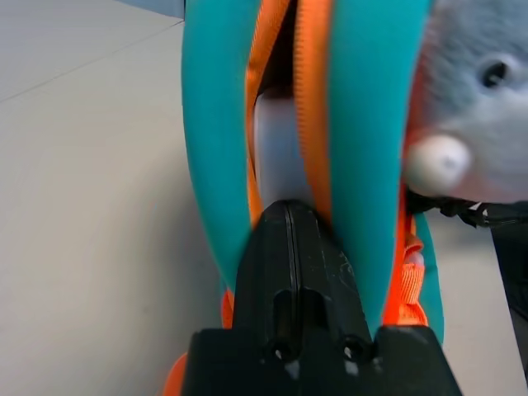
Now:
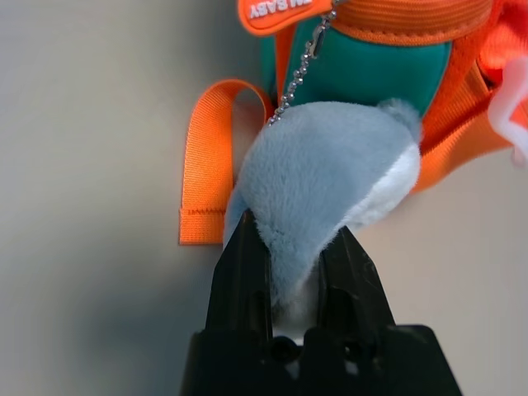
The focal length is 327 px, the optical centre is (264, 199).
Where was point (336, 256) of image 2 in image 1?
on the gripper
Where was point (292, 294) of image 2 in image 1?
out of view
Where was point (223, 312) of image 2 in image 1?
on the gripper
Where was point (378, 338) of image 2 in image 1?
on the gripper
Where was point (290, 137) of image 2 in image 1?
out of view
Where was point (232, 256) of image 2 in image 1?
on the gripper
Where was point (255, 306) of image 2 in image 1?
on the gripper
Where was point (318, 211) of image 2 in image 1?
out of view
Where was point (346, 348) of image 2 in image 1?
on the gripper
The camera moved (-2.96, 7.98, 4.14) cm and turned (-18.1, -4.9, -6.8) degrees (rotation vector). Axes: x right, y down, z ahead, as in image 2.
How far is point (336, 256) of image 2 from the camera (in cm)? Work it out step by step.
Match in image 1: it moves with the camera, so can't triangulate
Depth ≈ 8.8 cm
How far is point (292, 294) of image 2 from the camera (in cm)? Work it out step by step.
Match in image 1: out of view, so can't triangulate
Depth ≈ 8.9 cm
